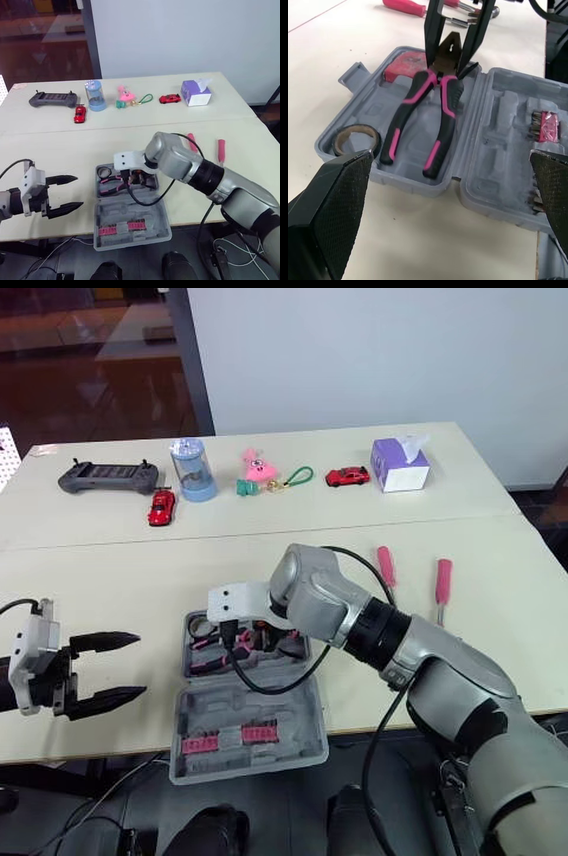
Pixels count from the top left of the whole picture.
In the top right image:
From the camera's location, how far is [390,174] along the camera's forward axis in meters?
0.182

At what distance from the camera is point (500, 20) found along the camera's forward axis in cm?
46.0

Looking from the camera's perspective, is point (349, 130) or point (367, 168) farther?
point (349, 130)

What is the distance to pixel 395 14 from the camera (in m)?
0.431

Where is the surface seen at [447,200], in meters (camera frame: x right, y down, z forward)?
(0.016, 0.050, 0.189)

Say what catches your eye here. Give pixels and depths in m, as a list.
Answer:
- tabletop (290, 87): 0.271 m
- case (512, 116): 0.246 m
- tape roll (339, 142): 0.206 m

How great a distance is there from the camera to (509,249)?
0.169 m

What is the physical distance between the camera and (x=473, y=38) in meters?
0.205

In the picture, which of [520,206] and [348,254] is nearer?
[348,254]

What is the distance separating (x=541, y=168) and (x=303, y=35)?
1.295 ft

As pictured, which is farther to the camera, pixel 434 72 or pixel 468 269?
pixel 434 72

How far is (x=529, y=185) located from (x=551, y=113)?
9.9cm

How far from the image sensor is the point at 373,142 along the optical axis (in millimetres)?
208

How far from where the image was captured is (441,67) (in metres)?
0.226

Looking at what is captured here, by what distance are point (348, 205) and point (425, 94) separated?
0.520ft

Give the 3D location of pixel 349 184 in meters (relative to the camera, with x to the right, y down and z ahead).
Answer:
(-0.026, 0.015, 0.076)

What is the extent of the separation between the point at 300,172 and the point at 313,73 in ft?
0.505

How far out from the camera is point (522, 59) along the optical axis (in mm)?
363
